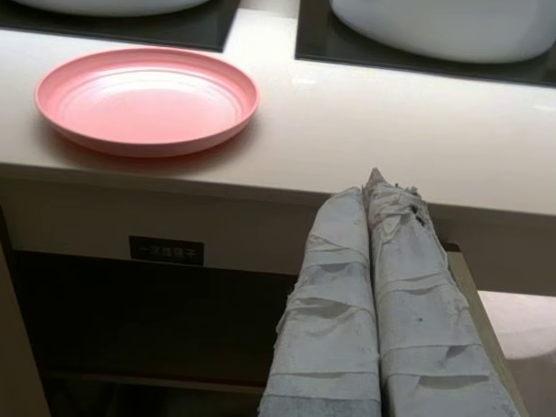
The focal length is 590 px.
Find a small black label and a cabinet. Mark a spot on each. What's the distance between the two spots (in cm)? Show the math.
Small black label: at (166, 251), depth ~ 52.8 cm
Cabinet: at (158, 334), depth ~ 84.7 cm
Offset across the image ~ 15.9 cm
Depth offset = 84.7 - 52.8 = 31.9 cm
Total distance = sqrt(offset across the image**2 + depth offset**2) = sqrt(15.9**2 + 31.9**2) = 35.6 cm
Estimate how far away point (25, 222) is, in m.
0.505
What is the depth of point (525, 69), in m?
0.727
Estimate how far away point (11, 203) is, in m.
0.491
